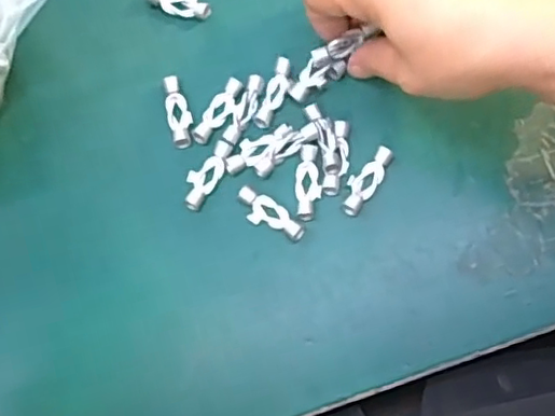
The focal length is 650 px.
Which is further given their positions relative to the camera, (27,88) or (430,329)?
(27,88)

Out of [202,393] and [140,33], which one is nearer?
[202,393]

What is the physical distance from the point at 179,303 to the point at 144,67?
0.417ft

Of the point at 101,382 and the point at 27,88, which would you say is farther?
the point at 27,88

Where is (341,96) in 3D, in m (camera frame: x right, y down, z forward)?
(0.033, -0.058, 0.337)

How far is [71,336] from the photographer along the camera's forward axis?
12.55 inches

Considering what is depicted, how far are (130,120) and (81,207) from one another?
0.170 ft

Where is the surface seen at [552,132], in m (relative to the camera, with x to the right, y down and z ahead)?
(0.139, -0.038, 0.324)

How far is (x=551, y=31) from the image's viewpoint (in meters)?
0.237

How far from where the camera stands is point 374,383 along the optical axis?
0.303 m

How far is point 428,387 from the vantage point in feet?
1.027

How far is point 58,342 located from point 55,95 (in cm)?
12.9

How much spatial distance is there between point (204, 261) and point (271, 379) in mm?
66

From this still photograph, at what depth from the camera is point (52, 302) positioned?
0.322 metres

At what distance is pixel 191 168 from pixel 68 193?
0.065 m

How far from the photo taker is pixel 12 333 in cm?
32.0

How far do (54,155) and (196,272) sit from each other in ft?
0.324

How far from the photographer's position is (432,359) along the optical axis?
0.998 ft

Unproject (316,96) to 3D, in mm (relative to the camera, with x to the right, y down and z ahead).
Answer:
(20, -58, 337)

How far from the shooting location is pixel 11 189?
338 mm

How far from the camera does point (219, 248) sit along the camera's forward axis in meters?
0.323
